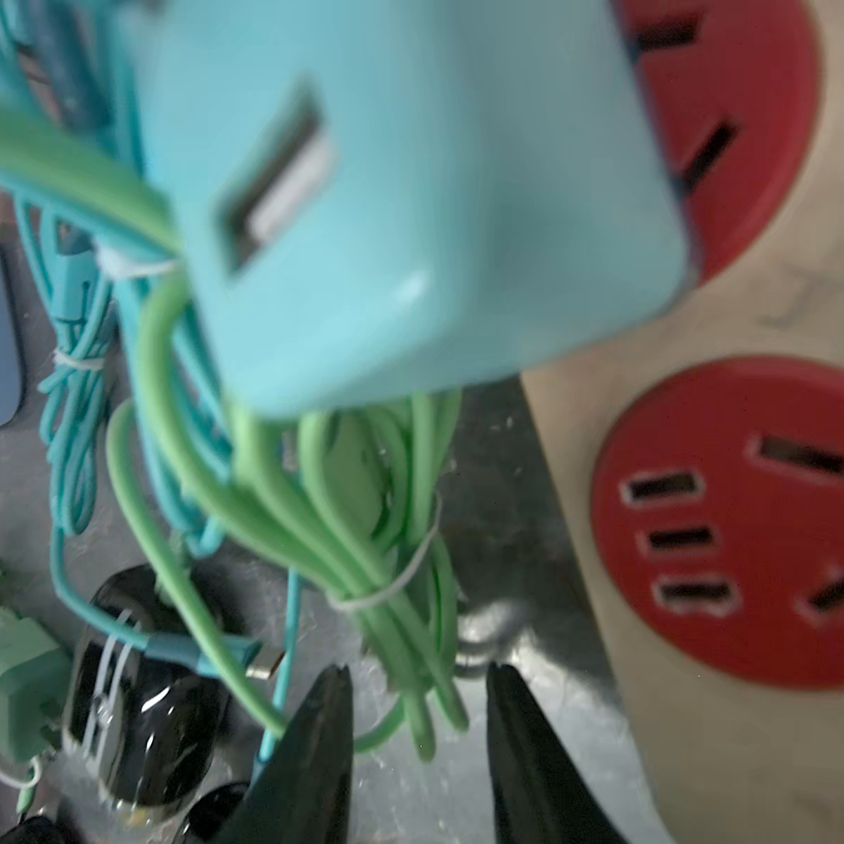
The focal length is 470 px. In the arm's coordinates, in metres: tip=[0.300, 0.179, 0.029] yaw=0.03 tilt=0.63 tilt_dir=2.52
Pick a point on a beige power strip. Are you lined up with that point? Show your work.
Beige power strip: pixel (782, 330)
Spot straight below the gripper: (421, 689)
Offset right in the image ≈ 0.053 m
Offset up in the image ≈ 0.063 m
Image right, in the arm's axes = (cos(yaw), sin(yaw)) = (cos(0.03), sin(0.03)) = (1.000, 0.030)
Image up, in the arm's axes = (-sin(yaw), cos(yaw)) = (-0.030, 1.000)
Move = offset right * image right + offset up * image up = 0.053 * (1.000, 0.030) + 0.063 * (-0.030, 1.000) = (0.051, 0.065) m
New position = tip + move = (0.300, 0.179) + (0.051, 0.065) = (0.351, 0.244) m
Distance to move = sqrt(0.051^2 + 0.065^2) = 0.083 m
Lined up (within 0.02 m)? 0.083 >= 0.02, so no
